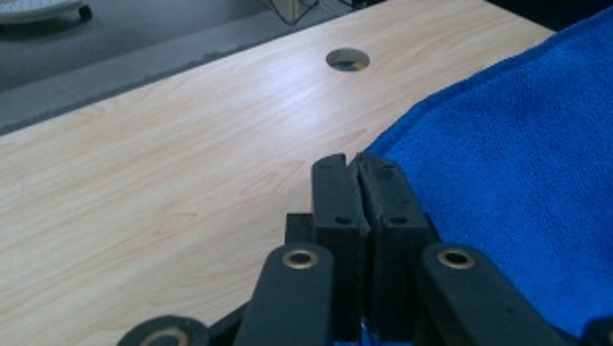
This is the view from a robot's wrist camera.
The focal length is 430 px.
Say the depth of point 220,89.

44.1 cm

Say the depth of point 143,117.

41.1 cm

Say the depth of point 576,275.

22.0 cm

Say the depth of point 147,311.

27.6 cm

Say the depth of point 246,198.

34.1 cm

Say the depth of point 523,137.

20.4 cm

